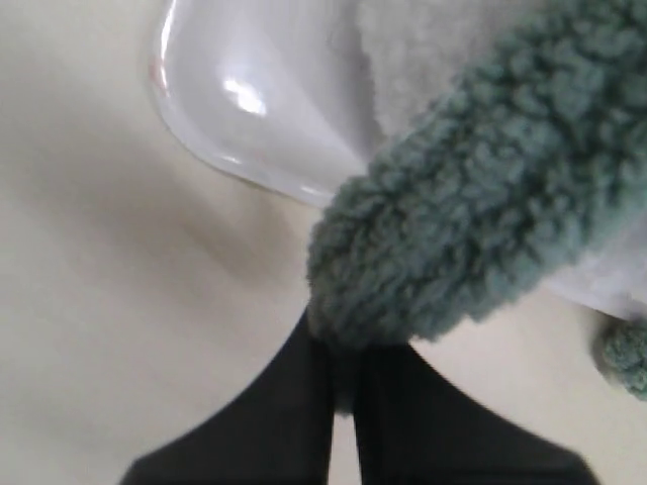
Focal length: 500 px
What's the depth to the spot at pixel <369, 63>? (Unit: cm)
16.9 centimetres
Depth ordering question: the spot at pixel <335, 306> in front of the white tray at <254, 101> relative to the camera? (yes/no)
yes
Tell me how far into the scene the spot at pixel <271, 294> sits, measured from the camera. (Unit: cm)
18.1 centimetres
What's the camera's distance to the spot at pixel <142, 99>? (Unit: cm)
15.6 centimetres
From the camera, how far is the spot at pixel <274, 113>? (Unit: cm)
16.7 centimetres
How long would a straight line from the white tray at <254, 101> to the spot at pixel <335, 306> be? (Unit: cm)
9.1 centimetres
